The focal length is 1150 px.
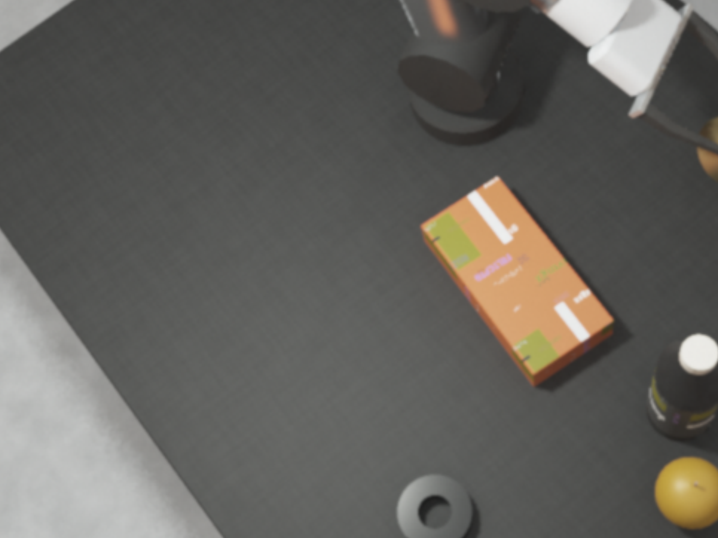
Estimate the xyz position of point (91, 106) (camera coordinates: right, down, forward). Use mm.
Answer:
(-309, -188, 1345)

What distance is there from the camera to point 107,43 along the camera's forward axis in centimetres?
137.8

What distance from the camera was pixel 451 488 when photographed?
3.556 feet

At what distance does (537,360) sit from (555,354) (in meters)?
0.018

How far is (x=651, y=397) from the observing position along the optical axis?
3.438 ft

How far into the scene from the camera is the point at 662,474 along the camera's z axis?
103.6 centimetres

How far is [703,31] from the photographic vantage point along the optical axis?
1094 millimetres

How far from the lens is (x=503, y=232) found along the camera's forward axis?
1.158 meters

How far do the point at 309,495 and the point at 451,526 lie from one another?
0.145m

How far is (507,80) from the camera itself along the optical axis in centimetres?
123.2

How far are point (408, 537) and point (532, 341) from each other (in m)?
0.221

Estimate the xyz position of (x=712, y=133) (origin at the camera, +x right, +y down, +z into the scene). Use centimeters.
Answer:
(34.7, -13.4, 112.0)

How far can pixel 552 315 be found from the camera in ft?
3.657

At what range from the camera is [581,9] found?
1.027m

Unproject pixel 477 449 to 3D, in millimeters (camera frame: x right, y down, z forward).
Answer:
(115, 175, 1114)
